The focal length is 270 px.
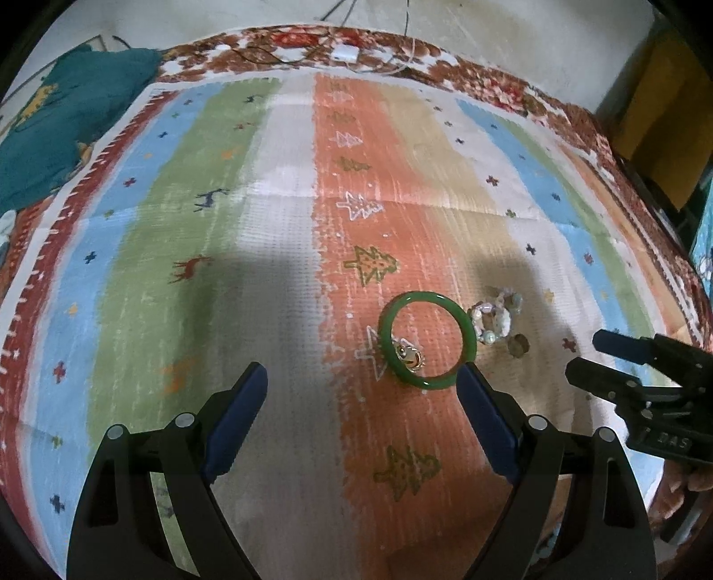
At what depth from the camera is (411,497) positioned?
5.22 inches

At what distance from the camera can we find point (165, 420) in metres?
0.125

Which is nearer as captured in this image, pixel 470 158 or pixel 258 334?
pixel 258 334

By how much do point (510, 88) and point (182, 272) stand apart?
1017 mm

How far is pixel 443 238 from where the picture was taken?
0.245m

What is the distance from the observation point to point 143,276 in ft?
0.554

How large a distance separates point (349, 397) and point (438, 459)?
7.2cm

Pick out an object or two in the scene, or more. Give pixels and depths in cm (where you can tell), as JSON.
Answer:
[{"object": "pale beaded bracelet", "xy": [495, 319]}, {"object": "small ring", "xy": [518, 345]}, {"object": "green bangle", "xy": [426, 339]}, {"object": "teal cushion", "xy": [67, 130]}, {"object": "striped cloth", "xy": [178, 268], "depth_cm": 17.9}]

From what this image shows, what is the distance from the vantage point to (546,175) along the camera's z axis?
389 millimetres

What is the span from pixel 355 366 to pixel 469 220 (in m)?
0.197

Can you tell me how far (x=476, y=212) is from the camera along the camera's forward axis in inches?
10.93

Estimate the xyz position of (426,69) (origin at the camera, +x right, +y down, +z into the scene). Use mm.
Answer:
(179, -616, 545)

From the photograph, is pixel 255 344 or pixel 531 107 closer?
pixel 255 344

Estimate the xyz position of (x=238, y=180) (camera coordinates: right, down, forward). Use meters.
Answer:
(-0.122, -0.113, 0.236)

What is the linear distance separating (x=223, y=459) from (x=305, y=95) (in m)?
0.485

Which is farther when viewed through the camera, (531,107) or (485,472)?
(531,107)

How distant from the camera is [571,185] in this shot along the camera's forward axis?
412 mm

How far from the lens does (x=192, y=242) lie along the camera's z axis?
7.60 inches
